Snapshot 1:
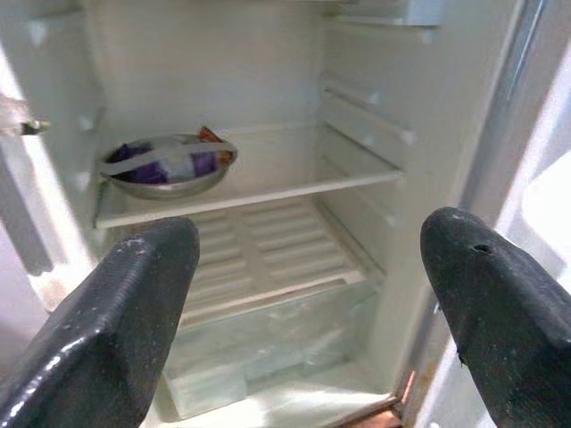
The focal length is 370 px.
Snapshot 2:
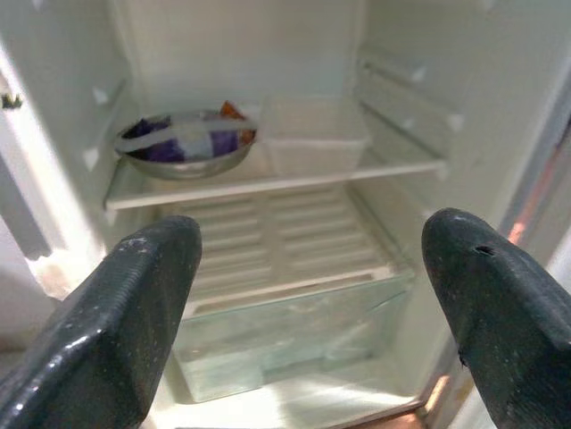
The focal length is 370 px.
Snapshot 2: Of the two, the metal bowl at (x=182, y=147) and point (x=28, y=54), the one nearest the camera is point (x=28, y=54).
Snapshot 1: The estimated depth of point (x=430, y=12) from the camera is 14 inches.
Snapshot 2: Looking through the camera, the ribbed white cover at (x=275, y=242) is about 21 inches away.
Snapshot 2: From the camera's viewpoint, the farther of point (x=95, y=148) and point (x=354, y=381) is point (x=354, y=381).
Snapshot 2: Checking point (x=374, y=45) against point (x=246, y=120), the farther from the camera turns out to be point (x=374, y=45).
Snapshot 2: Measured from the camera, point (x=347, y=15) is 21 inches away.
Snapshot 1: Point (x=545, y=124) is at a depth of 12 inches.
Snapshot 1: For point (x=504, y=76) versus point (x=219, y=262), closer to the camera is point (x=504, y=76).
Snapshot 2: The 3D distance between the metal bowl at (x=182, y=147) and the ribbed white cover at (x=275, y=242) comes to 8 inches.
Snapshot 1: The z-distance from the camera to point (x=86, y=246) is 13 inches.
